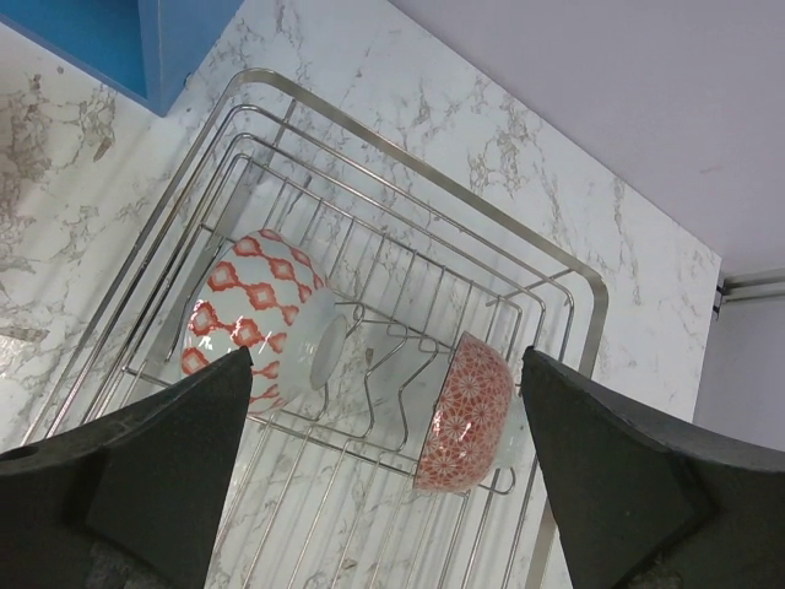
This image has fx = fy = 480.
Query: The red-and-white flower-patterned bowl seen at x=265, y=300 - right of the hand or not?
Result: No
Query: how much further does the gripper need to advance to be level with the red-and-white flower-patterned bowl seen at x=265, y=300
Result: 7.8 centimetres
